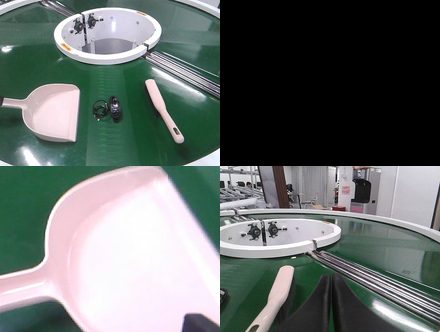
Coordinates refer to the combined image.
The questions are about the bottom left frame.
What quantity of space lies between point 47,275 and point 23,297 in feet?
0.099

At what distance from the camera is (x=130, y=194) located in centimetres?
42.6

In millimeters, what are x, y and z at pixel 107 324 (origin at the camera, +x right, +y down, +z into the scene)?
(-3, 71, 359)

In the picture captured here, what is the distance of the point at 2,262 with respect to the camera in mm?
400

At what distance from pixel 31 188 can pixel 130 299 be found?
18.6 cm

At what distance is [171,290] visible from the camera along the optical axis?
376 millimetres

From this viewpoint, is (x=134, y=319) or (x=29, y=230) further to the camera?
(x=29, y=230)

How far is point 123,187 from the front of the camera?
415 mm

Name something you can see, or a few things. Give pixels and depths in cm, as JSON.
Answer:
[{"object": "dustpan", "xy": [153, 271], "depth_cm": 38.7}]

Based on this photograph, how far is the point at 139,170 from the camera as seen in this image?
40.9cm

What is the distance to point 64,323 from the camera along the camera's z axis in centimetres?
36.3

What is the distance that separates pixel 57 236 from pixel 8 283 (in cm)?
7.7

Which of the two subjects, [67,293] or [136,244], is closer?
[67,293]

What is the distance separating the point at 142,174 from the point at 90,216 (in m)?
0.072

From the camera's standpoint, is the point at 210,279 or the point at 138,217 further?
the point at 138,217

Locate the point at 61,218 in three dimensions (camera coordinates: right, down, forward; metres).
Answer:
(-0.048, -0.030, 0.366)

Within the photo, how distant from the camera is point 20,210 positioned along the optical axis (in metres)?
0.436

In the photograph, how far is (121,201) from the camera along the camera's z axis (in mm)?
424
